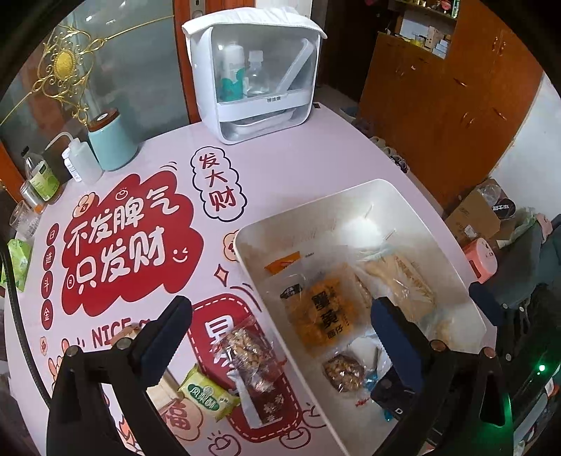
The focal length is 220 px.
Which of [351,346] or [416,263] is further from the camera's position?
[416,263]

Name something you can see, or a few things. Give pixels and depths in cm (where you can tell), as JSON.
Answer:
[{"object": "small nut bar", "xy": [344, 371], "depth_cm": 21.5}, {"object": "green packet", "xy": [207, 392], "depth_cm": 20.2}, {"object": "white bin", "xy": [383, 213], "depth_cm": 33.0}, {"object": "pale bread packet", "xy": [400, 276], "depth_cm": 24.3}, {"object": "clear nut packet", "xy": [245, 354]}, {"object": "orange packet", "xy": [325, 315], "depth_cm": 21.4}]

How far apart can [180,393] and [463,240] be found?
1.765 meters

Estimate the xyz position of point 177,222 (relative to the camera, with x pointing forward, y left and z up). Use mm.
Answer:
(343, 175, 27)

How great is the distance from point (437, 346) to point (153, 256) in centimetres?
36.4

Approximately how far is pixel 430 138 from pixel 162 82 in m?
1.811

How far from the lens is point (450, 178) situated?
126.3cm

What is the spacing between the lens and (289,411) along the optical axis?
0.209m

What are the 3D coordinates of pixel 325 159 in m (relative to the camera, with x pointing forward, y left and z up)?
(0.448, -0.103, 0.174)

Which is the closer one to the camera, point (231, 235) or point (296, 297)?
point (296, 297)

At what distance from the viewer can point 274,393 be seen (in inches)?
8.65

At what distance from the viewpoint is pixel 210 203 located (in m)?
0.366

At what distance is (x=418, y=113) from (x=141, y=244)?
6.446ft

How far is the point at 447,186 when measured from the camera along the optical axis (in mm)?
1327

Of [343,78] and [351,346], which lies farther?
[343,78]

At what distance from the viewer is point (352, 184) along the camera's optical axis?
414 mm

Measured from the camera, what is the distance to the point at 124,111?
0.404 meters

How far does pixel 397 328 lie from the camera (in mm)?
78
